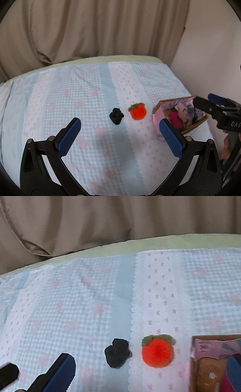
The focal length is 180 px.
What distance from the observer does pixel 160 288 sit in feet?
1.79

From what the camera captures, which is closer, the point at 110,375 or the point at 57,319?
the point at 110,375

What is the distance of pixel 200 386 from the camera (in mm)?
293

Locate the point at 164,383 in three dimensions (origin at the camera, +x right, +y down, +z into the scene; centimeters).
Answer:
(9.3, 19.9, 35.5)

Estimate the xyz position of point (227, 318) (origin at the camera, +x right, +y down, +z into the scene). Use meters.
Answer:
(0.276, 0.062, 0.405)

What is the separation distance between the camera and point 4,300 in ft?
2.56

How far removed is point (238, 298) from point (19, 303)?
852 mm

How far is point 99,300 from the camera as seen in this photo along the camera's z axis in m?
0.59

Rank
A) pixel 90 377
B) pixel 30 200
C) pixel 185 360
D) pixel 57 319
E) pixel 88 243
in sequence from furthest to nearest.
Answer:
pixel 88 243, pixel 30 200, pixel 57 319, pixel 90 377, pixel 185 360

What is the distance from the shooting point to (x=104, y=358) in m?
0.44

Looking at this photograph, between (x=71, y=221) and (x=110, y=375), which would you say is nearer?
(x=110, y=375)

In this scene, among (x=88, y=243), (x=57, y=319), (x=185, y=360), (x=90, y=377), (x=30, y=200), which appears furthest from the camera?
(x=88, y=243)

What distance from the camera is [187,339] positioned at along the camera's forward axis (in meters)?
0.41

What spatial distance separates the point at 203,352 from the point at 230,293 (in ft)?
0.75

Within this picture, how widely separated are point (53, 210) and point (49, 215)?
0.03 meters

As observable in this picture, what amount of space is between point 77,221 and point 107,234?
156 millimetres

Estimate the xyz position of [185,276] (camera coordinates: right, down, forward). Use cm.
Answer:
(20.9, -6.0, 54.8)

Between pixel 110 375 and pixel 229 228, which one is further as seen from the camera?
pixel 229 228

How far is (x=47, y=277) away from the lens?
30.62 inches

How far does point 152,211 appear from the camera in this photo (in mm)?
717

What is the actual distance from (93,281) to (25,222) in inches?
19.10

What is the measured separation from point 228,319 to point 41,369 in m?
0.55

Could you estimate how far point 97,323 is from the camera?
525mm
